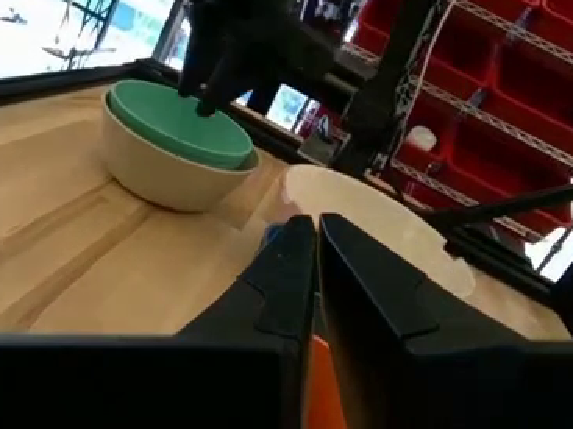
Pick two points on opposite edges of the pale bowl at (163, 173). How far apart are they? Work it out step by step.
Real span: about 13.4 cm
Opposite edges: (102, 138), (235, 189)
Apparent span = sqrt((235 - 102)^2 + (189 - 138)^2) = 142 px
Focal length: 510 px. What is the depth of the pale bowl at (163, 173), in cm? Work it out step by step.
Depth = focal length * real span / apparent span = 510 * 13.4 / 142 = 48.1 cm
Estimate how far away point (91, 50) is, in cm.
351.5
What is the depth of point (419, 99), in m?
2.06
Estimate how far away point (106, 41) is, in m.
3.51
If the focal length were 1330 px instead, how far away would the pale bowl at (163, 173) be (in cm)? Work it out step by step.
Depth = focal length * real span / apparent span = 1330 * 13.4 / 142 = 125.5 cm
